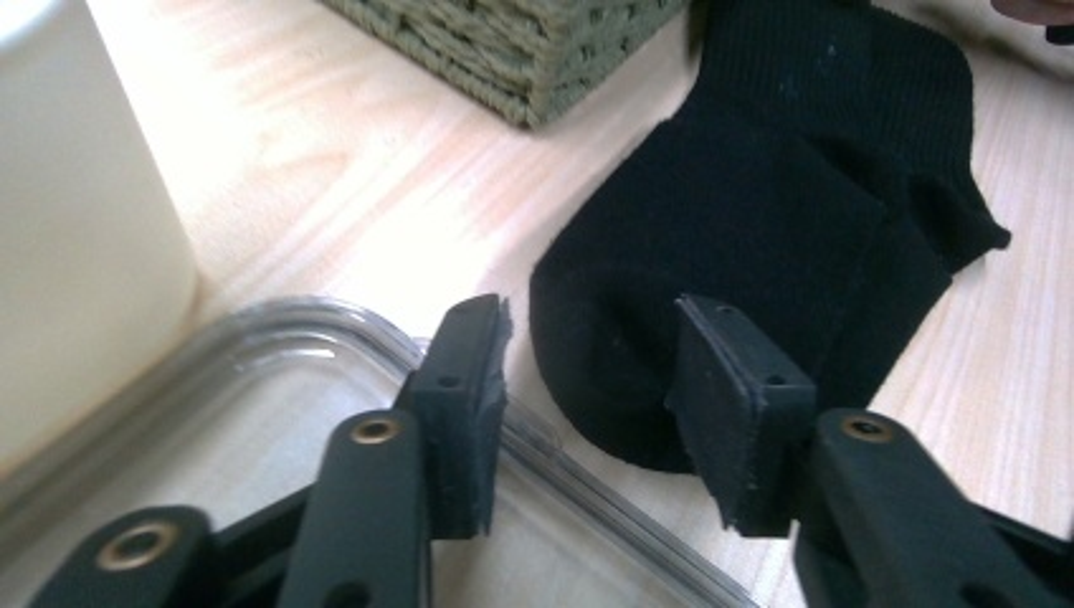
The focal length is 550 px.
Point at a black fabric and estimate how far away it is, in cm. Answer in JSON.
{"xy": [791, 203], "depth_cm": 18.2}
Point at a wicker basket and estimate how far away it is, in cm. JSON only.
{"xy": [523, 51], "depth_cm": 15.9}
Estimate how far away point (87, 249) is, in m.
0.086
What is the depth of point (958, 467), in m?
0.150
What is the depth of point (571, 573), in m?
0.115
